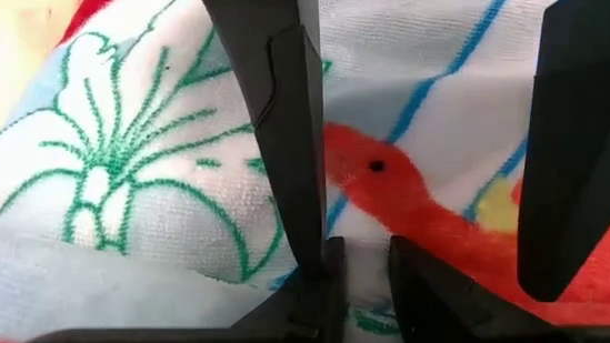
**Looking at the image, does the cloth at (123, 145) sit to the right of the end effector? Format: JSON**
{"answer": false}

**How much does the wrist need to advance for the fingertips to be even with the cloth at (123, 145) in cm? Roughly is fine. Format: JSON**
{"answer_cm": 2}

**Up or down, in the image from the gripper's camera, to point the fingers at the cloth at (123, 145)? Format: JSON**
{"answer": "up"}

